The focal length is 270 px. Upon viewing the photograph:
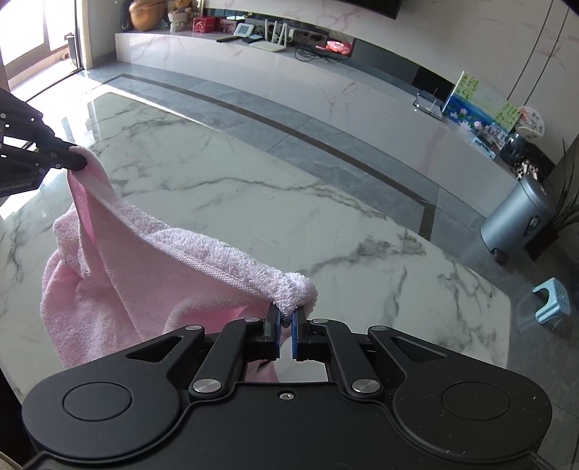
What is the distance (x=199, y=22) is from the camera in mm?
1321

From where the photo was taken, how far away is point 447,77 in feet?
3.321

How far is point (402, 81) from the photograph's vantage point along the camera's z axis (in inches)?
48.69

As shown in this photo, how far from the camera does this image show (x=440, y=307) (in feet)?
1.164

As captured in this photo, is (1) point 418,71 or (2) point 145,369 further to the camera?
(1) point 418,71

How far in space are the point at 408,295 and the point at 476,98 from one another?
4.200 ft

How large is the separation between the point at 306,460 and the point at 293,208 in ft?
1.273

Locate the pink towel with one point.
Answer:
(144, 282)

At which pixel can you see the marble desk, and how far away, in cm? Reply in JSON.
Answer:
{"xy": [253, 202], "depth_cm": 40.5}

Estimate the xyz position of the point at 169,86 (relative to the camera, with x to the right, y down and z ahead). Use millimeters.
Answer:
(-762, -1002, 1390)

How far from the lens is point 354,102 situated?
1.186 m

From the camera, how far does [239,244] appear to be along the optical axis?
0.357 metres

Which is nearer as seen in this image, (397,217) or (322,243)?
(322,243)

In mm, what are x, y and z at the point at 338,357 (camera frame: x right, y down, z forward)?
(14, 32, 69)

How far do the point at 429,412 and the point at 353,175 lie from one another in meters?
1.165

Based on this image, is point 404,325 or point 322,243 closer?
point 404,325

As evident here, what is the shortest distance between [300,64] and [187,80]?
2.654 ft

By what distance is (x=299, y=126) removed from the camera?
1285 mm

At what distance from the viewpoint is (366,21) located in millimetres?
1013
